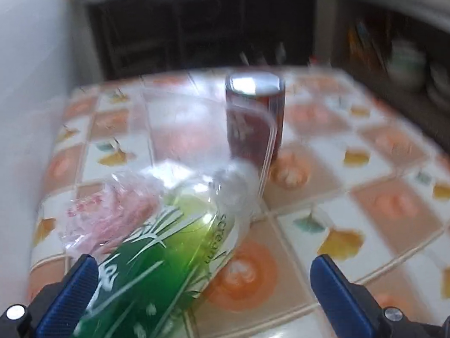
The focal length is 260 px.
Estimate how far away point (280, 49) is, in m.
1.168
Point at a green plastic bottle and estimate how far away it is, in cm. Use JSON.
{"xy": [152, 277], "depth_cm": 13.4}
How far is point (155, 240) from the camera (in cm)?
14.8
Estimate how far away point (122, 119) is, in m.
0.397
